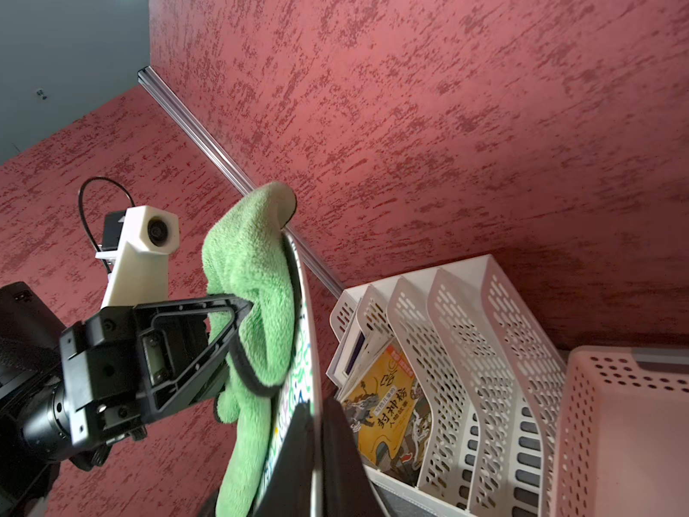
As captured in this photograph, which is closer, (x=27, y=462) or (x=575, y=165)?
(x=27, y=462)

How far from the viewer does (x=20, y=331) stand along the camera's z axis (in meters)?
0.18

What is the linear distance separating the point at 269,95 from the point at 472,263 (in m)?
0.44

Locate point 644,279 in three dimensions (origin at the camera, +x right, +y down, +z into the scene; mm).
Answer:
(387, 25, 421)

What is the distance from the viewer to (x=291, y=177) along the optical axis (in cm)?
66.3

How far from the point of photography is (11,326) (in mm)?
182

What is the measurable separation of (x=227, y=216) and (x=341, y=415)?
12.0 centimetres

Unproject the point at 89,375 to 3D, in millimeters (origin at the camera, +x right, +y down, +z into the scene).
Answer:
(-140, 60, 146)

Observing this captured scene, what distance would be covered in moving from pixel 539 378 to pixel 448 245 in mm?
230

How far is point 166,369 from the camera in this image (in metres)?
0.17

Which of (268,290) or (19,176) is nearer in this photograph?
(268,290)

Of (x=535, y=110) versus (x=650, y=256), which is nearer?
(x=535, y=110)

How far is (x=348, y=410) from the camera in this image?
491 mm

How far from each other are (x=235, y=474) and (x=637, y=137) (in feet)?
1.45

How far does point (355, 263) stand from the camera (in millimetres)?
787

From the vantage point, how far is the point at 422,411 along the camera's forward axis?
56.2 cm

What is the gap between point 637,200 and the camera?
35.8cm
